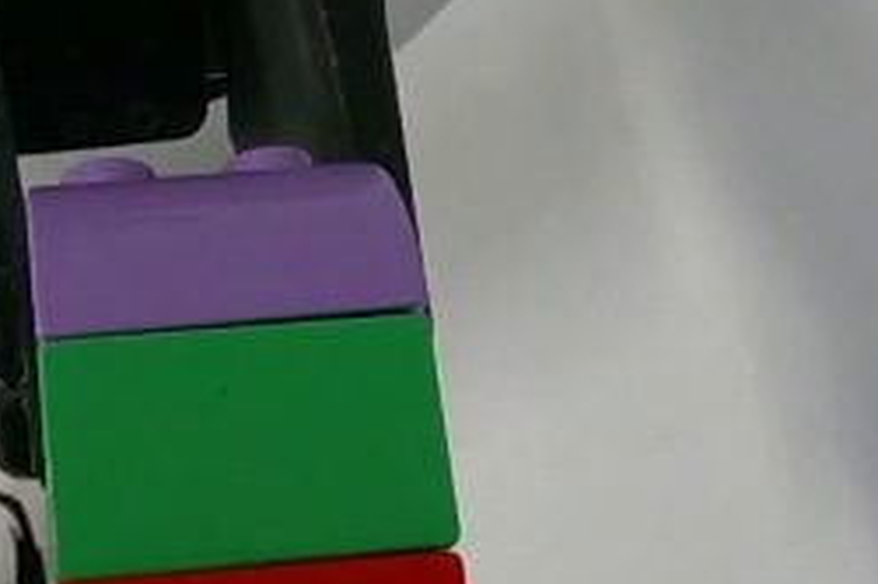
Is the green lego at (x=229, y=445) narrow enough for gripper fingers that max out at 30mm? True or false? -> true
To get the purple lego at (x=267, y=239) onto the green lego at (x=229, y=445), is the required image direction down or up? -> down
